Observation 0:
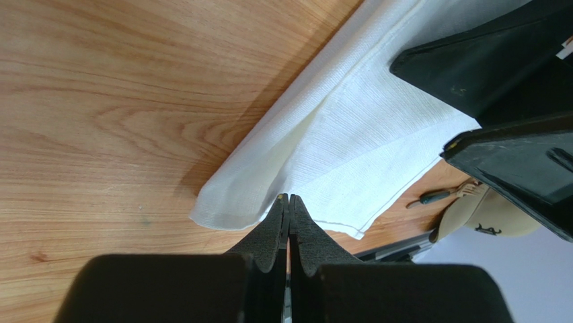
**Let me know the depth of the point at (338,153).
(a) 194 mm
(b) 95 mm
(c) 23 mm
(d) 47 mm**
a

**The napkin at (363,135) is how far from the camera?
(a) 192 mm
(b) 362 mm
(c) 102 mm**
a

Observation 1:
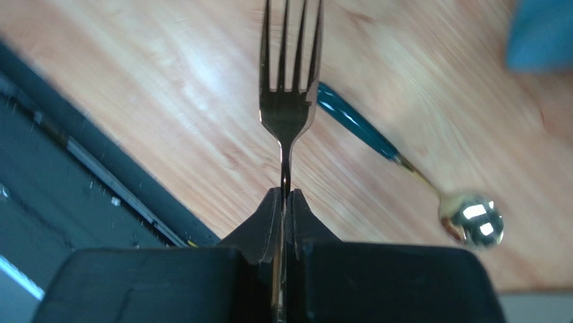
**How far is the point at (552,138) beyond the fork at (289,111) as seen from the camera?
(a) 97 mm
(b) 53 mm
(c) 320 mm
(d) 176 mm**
a

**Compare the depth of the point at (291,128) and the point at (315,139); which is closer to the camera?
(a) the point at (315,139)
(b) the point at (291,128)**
b

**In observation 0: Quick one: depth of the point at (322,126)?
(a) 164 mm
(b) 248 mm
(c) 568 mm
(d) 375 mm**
a

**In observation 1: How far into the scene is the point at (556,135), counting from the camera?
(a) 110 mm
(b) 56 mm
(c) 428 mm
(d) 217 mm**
d

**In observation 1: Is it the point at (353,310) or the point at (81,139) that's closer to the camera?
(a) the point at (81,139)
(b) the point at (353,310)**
b

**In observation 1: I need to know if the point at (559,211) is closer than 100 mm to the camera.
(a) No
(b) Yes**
a

